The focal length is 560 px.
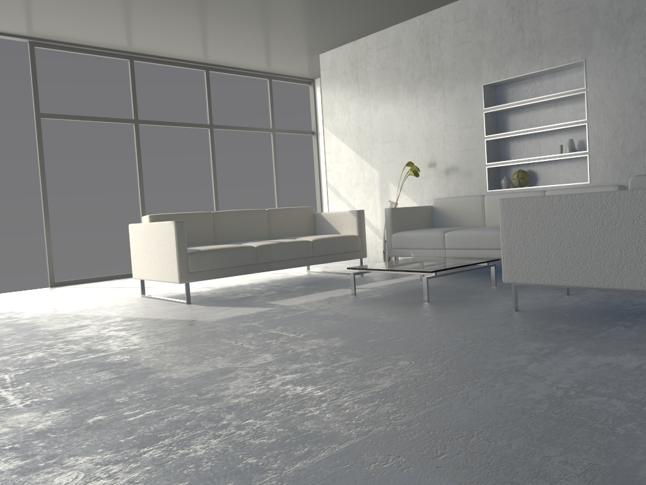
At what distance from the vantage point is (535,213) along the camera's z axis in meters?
2.74

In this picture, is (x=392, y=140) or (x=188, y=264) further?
(x=392, y=140)

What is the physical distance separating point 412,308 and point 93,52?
4.73 m

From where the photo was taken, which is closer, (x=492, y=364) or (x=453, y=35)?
(x=492, y=364)

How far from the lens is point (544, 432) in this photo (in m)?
1.38

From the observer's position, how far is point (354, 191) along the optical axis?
21.3 ft

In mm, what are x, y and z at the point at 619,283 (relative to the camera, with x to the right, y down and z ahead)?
(1310, 180, 2474)

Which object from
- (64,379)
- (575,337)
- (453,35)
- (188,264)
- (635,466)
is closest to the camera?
(635,466)

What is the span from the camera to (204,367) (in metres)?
2.20

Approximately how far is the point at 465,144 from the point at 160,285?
318cm

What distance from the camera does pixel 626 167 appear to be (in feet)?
14.1

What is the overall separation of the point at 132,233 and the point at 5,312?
105 cm

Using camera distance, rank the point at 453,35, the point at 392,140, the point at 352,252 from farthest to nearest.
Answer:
the point at 392,140
the point at 453,35
the point at 352,252

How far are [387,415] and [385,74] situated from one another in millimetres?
5032

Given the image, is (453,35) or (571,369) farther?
(453,35)

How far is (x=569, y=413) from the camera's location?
1.49 m

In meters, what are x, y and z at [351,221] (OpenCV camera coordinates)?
(0.26, -0.19, 5.11)

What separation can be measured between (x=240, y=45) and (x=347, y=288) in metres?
3.42

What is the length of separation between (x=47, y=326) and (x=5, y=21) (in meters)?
3.27

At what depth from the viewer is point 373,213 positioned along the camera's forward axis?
6.31 m

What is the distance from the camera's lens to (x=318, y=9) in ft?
17.3

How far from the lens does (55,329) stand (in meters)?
3.27

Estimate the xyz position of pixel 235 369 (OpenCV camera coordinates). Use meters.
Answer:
(-0.34, 0.49, 2.15)
